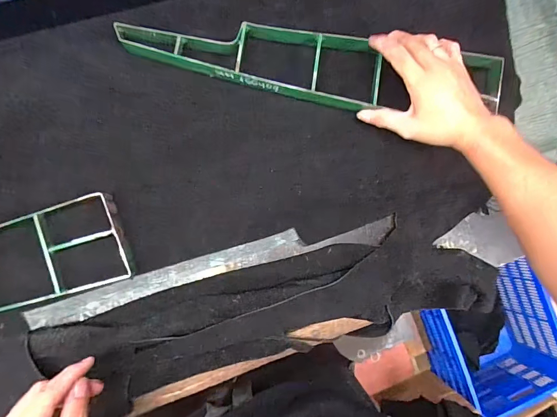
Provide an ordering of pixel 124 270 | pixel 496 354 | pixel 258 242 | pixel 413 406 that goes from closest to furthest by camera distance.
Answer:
pixel 124 270 < pixel 258 242 < pixel 413 406 < pixel 496 354

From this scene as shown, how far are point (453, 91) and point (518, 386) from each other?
143.5 centimetres

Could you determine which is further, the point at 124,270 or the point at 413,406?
the point at 413,406

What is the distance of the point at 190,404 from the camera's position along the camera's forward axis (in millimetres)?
521

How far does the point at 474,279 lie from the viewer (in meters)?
0.468

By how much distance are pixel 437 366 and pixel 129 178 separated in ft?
4.709

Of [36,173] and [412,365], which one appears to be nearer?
[36,173]

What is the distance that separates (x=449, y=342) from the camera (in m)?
1.247

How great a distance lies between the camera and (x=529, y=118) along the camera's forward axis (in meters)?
0.499

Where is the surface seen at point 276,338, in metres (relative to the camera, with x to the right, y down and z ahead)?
(-0.003, 0.163, 0.450)

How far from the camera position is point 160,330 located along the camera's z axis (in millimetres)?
443

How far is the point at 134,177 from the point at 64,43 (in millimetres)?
170

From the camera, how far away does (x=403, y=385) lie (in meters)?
1.451

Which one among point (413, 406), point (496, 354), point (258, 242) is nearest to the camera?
point (258, 242)

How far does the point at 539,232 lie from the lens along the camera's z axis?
0.345 meters

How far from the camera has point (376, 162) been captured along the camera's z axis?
478 millimetres

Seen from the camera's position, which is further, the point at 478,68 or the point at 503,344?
the point at 503,344

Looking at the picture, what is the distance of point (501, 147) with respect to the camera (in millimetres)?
370

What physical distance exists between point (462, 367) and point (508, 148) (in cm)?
114.7

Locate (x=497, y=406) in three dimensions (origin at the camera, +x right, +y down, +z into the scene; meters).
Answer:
(0.857, 0.777, 1.362)

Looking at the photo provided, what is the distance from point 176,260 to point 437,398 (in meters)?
1.140

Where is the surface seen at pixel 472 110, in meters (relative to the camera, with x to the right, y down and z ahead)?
(0.216, -0.109, 0.389)

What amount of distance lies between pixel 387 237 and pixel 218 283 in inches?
9.31
